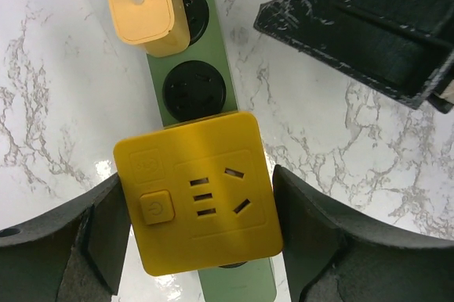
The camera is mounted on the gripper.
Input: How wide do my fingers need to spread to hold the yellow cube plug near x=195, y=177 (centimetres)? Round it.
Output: 6
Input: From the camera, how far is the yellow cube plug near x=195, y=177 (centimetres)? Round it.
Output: 12
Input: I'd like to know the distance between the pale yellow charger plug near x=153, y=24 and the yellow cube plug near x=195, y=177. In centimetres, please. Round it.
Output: 7
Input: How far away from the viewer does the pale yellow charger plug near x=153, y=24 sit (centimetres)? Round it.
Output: 13
